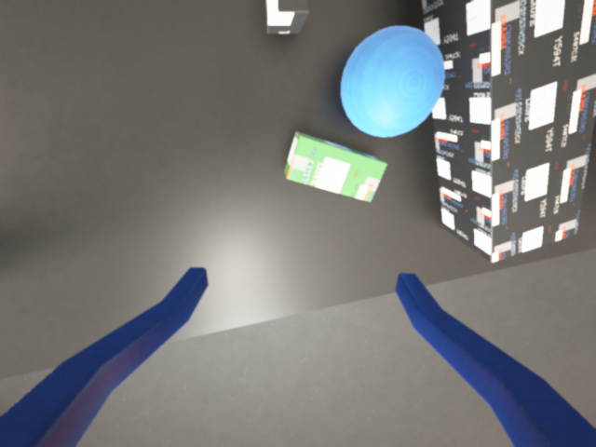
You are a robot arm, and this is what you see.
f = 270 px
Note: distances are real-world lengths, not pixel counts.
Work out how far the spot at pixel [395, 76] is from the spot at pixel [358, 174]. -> 83mm
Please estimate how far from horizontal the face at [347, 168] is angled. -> 0°
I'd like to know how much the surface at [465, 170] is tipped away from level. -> 90°
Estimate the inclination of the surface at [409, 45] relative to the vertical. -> 53°
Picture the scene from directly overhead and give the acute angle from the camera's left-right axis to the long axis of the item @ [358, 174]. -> 18°
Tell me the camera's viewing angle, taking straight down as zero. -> 26°
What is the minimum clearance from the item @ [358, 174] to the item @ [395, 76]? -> 18mm
